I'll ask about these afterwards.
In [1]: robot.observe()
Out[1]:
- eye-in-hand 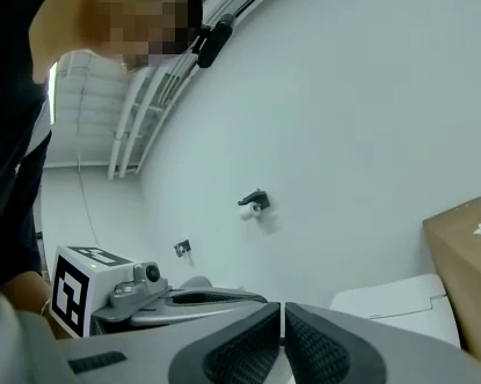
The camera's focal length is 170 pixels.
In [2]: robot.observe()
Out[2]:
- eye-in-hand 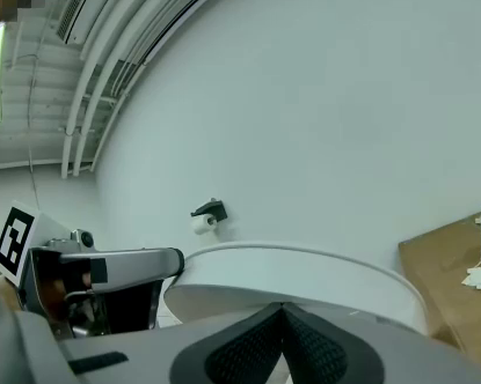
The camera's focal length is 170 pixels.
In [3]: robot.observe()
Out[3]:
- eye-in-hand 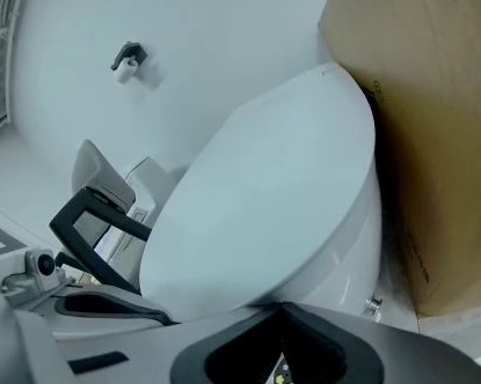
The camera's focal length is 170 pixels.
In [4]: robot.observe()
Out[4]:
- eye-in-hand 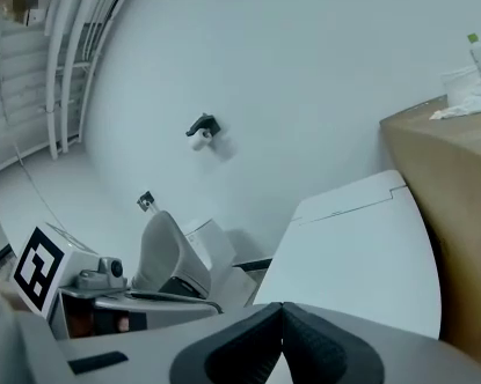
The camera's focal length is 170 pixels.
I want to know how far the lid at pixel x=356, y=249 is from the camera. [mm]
297
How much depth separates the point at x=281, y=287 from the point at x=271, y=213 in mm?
708
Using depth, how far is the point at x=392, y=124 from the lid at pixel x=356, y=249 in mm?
409
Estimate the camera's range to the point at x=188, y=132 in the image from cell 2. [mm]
1076
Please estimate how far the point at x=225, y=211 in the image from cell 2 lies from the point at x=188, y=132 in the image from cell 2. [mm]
540
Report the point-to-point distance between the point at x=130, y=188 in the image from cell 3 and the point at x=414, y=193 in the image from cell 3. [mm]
619
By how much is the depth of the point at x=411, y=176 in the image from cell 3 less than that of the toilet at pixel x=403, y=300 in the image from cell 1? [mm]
131
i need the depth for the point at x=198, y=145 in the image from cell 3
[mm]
1075
